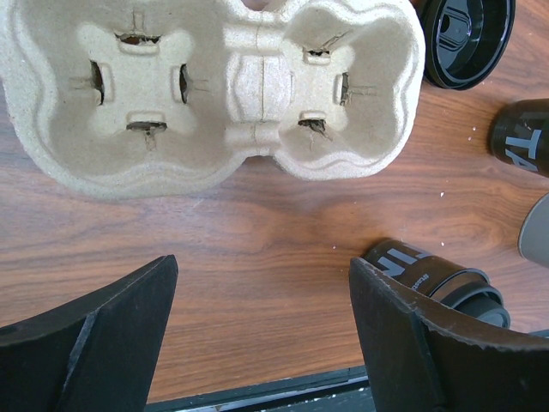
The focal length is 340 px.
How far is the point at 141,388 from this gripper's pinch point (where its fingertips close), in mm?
65

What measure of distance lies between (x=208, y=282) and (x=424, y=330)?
22.6 cm

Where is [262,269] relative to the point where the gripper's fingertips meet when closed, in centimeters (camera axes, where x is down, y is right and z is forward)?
(3.0, -0.8, 14.7)

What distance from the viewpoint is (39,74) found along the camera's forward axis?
0.133m

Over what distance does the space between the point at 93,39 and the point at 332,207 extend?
214 mm

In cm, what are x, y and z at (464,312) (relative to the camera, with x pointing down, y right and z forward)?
(7.6, 13.5, 24.3)

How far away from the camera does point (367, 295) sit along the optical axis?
11.7 cm

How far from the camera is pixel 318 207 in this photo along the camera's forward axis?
11.72 inches

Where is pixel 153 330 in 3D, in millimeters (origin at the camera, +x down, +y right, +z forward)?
(44, -46, 119)

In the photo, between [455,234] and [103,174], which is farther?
[455,234]

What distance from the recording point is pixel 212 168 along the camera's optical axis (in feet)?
0.570

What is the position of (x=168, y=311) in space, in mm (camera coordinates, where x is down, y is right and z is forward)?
(42, -46, 136)

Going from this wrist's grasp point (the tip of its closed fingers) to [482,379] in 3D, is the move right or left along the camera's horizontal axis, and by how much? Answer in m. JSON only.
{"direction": "right", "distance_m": 0.041}

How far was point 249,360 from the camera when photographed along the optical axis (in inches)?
12.81

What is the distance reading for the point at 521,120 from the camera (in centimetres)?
31.8

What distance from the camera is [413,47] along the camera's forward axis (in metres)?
0.197

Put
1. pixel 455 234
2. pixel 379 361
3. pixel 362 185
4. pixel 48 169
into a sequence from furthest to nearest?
pixel 455 234 → pixel 362 185 → pixel 48 169 → pixel 379 361

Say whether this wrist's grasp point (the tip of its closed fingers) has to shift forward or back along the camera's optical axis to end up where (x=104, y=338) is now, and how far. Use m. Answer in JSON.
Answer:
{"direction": "back", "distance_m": 0.062}

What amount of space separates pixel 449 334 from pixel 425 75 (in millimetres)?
260

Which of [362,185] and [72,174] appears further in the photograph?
[362,185]

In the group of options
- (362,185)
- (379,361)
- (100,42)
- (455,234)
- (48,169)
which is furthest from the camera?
(455,234)

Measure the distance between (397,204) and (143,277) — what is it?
0.278 metres

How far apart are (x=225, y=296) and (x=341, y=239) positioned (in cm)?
12.0

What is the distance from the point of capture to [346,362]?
38.8 cm

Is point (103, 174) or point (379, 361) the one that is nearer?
point (379, 361)

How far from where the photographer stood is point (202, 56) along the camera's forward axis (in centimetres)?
17.6

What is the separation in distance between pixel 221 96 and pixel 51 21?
76 millimetres
